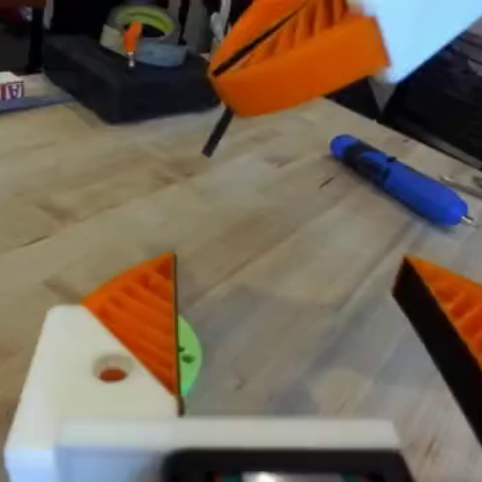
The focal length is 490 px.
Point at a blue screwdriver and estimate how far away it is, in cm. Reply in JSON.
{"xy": [423, 194], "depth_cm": 62.5}
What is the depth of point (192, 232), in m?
0.490
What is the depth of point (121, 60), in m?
0.660
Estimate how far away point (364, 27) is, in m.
0.144
